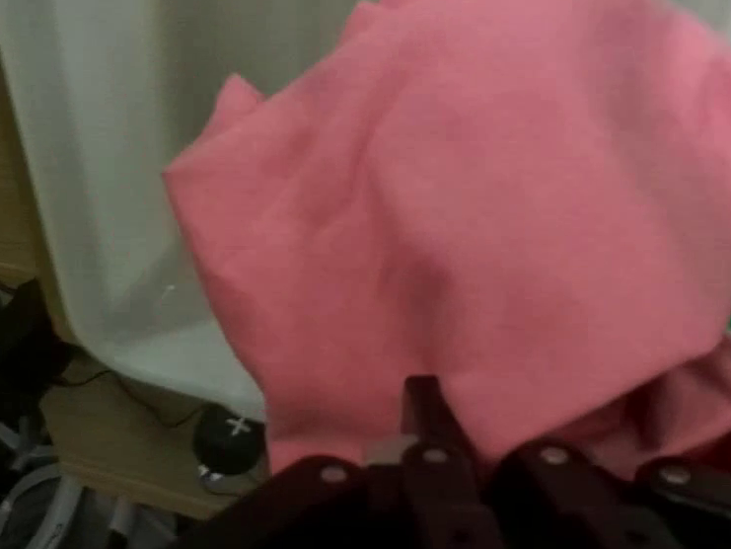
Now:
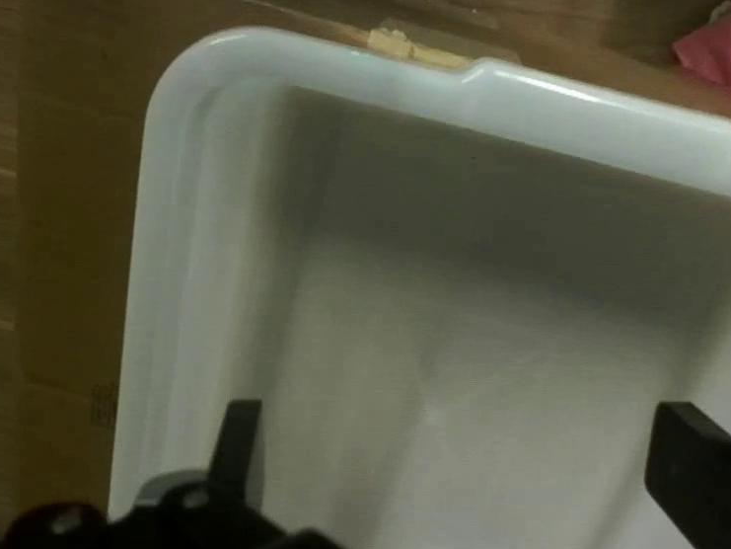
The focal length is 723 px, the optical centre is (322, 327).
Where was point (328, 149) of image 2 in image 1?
out of view
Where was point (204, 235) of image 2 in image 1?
out of view
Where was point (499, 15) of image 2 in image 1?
out of view
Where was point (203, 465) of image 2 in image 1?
[131, 94]
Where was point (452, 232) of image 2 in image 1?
out of view
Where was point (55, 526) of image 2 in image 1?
on the gripper
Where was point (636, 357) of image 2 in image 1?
out of view
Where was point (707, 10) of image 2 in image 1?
out of view
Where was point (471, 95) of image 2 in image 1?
out of view
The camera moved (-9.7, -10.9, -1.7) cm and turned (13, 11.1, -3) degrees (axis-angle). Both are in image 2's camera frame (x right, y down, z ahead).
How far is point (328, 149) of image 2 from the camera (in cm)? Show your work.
Match in image 1: out of view, so can't triangulate
Estimated depth ≈ 31.8 cm
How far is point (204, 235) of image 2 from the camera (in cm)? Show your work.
Match in image 1: out of view, so can't triangulate
Estimated depth ≈ 27.7 cm
